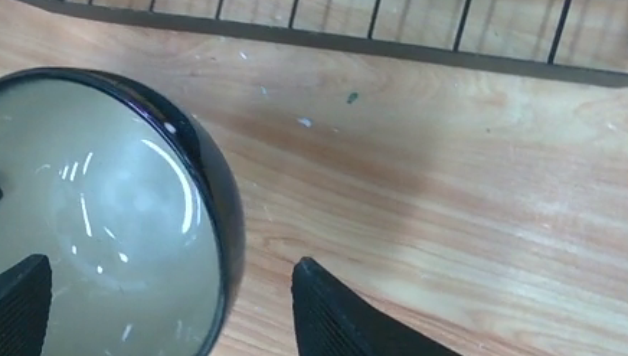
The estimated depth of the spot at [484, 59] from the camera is 26.3 centimetres.
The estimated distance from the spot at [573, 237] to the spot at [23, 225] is 23.1 centimetres.
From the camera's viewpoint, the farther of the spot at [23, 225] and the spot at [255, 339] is the spot at [255, 339].
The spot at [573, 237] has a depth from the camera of 28.9 centimetres.
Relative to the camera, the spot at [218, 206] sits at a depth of 18.7 centimetres.
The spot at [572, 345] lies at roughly 29.2 centimetres from the camera.
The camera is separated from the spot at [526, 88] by 29.0 centimetres.
